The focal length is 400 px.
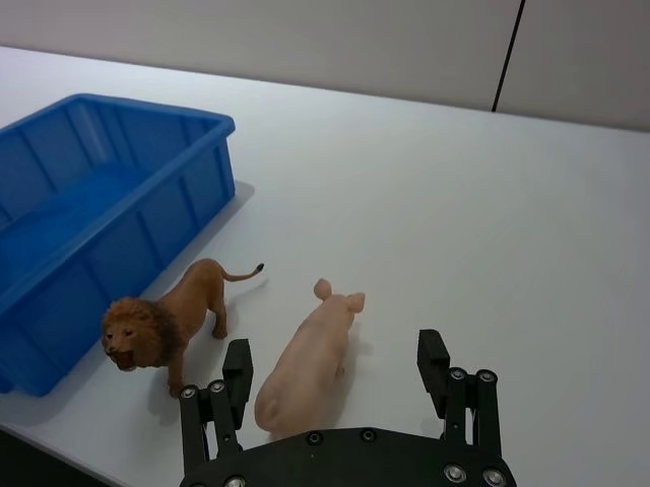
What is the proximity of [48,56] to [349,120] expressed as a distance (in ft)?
1.90

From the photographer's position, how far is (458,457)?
0.10 meters

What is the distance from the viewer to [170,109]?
1.156ft

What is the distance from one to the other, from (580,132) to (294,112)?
337mm

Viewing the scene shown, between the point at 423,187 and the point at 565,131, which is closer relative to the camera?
the point at 423,187

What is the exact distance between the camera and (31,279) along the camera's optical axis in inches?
7.81

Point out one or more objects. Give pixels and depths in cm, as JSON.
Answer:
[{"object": "pale pink doll", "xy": [306, 366], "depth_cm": 19.7}, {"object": "table", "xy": [477, 203], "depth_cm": 35.9}, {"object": "reddish-brown doll", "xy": [164, 325], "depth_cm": 19.4}, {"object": "box", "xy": [153, 228], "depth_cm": 27.9}]

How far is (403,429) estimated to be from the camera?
214mm

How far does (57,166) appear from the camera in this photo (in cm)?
36.8

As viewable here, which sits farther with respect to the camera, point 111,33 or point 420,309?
point 111,33

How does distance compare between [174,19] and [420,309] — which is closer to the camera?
[420,309]

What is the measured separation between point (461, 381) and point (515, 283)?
168mm

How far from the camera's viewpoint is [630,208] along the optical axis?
350mm

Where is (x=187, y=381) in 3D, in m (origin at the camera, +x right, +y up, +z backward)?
(-0.080, -0.082, -0.236)

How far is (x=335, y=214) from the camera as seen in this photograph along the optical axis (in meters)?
0.35

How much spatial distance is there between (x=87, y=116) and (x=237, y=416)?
36.3cm

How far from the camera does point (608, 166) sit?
399 millimetres

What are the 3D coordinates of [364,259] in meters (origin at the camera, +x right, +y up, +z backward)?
(0.032, -0.012, -0.310)
